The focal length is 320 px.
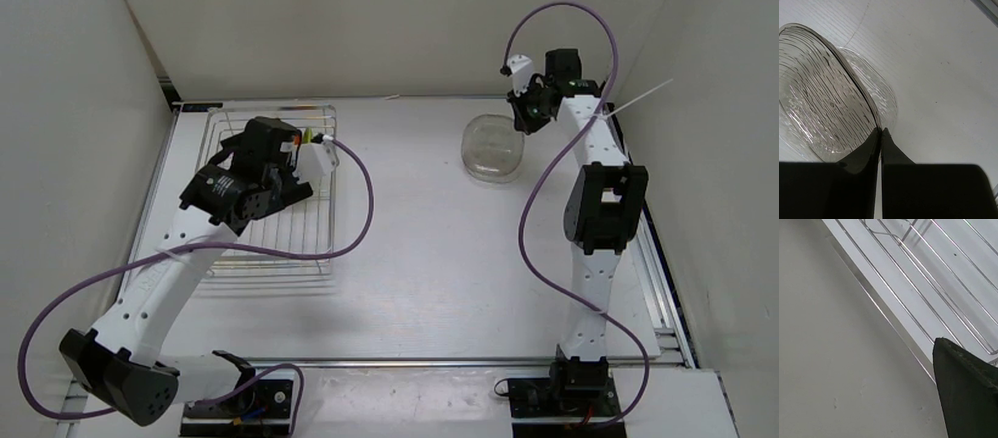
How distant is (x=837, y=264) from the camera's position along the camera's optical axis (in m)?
0.646

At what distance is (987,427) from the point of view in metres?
0.092

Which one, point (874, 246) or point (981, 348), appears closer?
point (981, 348)

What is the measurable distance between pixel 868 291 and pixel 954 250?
8.32 inches

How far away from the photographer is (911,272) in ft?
1.617

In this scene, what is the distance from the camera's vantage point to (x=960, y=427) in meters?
0.115

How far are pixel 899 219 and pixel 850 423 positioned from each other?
1.064ft

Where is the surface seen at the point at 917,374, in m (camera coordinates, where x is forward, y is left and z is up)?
(0.615, -0.052, -0.086)

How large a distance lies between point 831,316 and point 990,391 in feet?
1.693

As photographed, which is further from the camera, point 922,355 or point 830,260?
point 830,260

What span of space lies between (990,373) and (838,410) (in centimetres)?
44.3

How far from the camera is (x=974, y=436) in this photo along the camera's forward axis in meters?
0.102

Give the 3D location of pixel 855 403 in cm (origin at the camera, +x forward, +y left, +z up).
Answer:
(53.3, 5.6, -12.3)

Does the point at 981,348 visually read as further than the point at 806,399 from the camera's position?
No

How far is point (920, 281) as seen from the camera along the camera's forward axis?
0.488 metres

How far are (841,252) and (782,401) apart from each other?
29.4cm

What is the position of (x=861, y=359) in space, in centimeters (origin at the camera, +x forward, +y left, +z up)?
(57.6, 4.9, -5.5)

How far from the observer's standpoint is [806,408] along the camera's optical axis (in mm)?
489

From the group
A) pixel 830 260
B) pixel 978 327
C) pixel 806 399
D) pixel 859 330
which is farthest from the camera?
pixel 830 260

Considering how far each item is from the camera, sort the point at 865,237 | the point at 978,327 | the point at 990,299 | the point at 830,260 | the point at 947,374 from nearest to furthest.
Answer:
the point at 947,374, the point at 990,299, the point at 978,327, the point at 865,237, the point at 830,260

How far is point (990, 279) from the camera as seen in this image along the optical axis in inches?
15.95

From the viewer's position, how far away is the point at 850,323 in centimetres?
59.9

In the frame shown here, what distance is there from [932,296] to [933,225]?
0.106m
